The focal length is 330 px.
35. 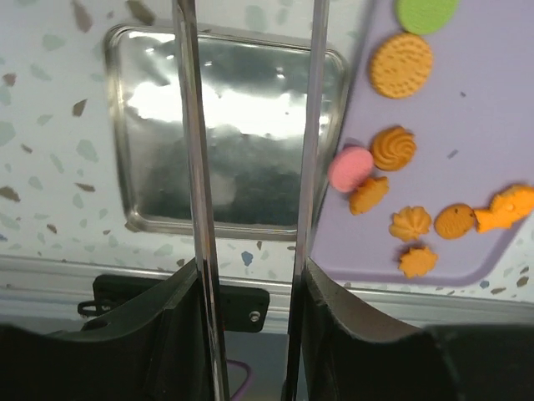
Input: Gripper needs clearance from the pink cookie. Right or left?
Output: Left.
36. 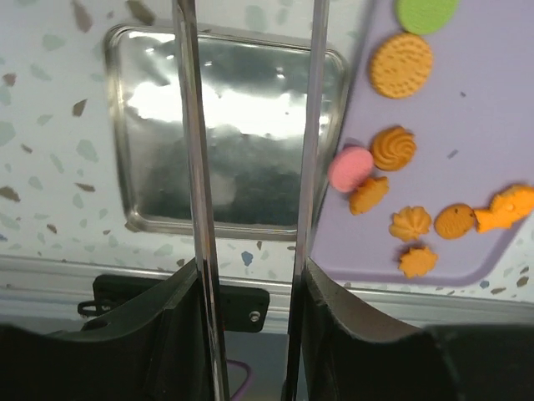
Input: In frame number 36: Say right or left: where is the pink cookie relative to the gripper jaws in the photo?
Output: Right.
